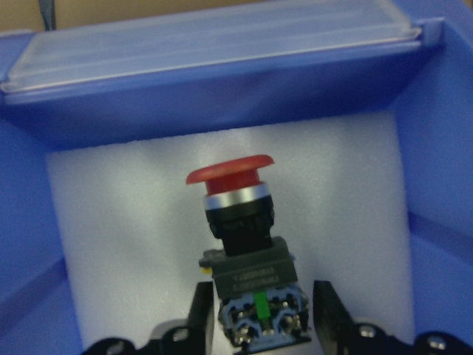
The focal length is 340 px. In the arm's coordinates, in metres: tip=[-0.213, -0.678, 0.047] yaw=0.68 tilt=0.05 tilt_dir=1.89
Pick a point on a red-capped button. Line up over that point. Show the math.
Red-capped button: pixel (241, 222)
Where the gripper would land: (263, 301)
Error right in the image ≈ -0.009 m
Error up in the image ≈ 0.040 m
Image right, in the arm's axes = (cos(yaw), sin(yaw)) = (cos(0.68), sin(0.68)) = (0.778, 0.629)
Image up, in the arm's axes = (-sin(yaw), cos(yaw)) = (-0.629, 0.778)
Move = error right × image right + error up × image up = -0.009 × (0.778, 0.629) + 0.040 × (-0.629, 0.778) = (-0.032, 0.025) m
Goal = tip + move = (-0.213, -0.678) + (-0.032, 0.025) = (-0.245, -0.653) m
Distance to move = √((-0.032)² + 0.025²) = 0.041 m
Lined up to begin with (within 0.02 m)? 0.041 ≥ 0.02, so no
